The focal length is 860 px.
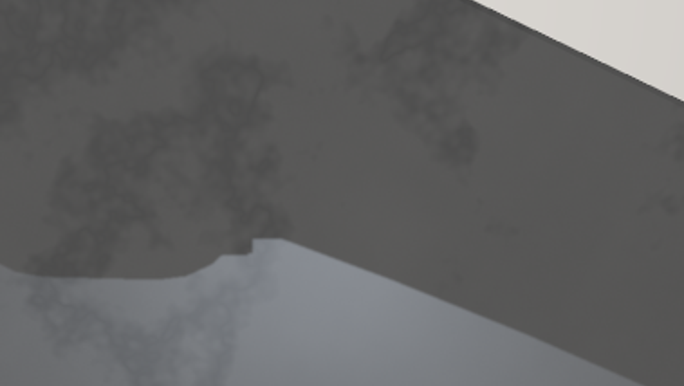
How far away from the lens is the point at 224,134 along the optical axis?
0.262m

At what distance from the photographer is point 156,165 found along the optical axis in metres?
0.260

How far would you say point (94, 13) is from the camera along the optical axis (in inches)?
9.82

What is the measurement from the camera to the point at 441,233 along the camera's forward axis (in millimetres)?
278

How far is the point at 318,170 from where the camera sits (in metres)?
0.269

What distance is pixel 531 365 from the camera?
0.292 m
